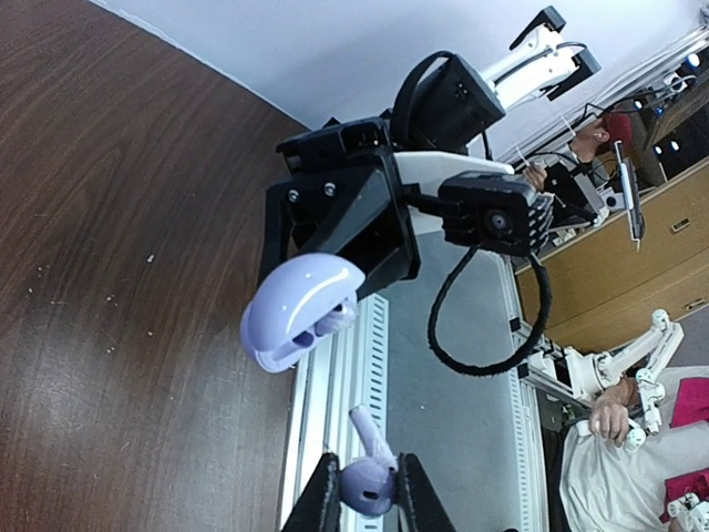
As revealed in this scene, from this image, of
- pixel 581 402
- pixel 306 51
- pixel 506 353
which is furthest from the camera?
pixel 581 402

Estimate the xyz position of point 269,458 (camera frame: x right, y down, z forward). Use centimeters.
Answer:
(-9.0, 17.1, 31.8)

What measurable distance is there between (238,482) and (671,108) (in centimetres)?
75.2

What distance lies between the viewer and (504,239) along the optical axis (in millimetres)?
167

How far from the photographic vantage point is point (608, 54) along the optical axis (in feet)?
1.60

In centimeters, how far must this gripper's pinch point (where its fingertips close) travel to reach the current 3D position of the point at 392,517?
35.7

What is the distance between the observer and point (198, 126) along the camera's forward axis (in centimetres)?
43.9

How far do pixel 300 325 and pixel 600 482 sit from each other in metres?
0.96

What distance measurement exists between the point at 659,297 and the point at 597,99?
2.25 metres

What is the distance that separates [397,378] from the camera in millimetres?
478

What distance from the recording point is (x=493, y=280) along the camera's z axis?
82.4 cm

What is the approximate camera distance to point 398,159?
0.20 m

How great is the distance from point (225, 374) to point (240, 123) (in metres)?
0.36

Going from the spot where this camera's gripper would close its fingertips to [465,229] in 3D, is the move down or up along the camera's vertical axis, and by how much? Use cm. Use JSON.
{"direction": "up", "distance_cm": 7.6}

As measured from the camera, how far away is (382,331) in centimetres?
49.9

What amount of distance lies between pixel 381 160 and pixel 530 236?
0.08 meters

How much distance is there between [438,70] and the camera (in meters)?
0.22

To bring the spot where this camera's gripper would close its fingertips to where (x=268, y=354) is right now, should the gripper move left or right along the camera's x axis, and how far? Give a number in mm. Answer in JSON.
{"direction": "left", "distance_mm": 34}

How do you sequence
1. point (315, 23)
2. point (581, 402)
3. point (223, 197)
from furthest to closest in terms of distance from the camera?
point (581, 402) → point (315, 23) → point (223, 197)

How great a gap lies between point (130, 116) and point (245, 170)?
171 millimetres

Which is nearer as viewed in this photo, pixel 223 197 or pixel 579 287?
pixel 223 197

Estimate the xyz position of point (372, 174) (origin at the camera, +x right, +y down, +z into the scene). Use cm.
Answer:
(0.4, -4.8, 17.0)

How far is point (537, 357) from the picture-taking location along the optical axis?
0.79m

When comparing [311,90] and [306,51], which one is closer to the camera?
[306,51]

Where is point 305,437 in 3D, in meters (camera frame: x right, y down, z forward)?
(-0.060, 0.163, 0.354)

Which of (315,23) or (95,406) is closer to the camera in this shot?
(95,406)

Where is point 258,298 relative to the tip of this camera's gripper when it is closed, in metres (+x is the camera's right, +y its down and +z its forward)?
(-0.035, -0.046, 0.024)
